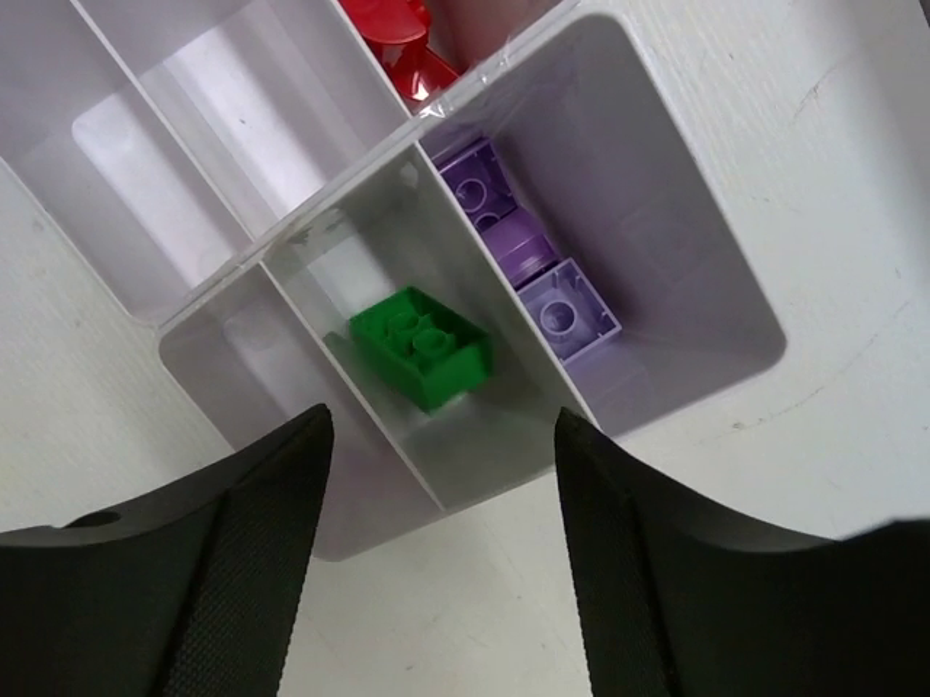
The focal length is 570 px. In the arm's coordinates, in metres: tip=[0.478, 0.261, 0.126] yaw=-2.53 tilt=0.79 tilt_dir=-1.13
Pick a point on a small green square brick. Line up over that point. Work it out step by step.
Small green square brick: pixel (414, 325)
Spot straight below the gripper: (428, 397)
Gap right in the picture ≈ -0.002 m
Gap up in the picture ≈ 0.021 m
Picture right, in the arm's axes = (cos(yaw), sin(yaw)) = (cos(-2.53), sin(-2.53)) = (-0.819, -0.574)
Picture up, in the arm's axes = (-sin(yaw), cos(yaw)) = (0.574, -0.819)
Move = gap right × picture right + gap up × picture up = -0.002 × (-0.819, -0.574) + 0.021 × (0.574, -0.819) = (0.014, -0.016) m
Goal = tip + move = (0.478, 0.261) + (0.014, -0.016) = (0.492, 0.245) m
Length of the move = √(0.014² + (-0.016)²) = 0.021 m
Already lined up (within 0.02 m)? 0.021 ≥ 0.02, so no
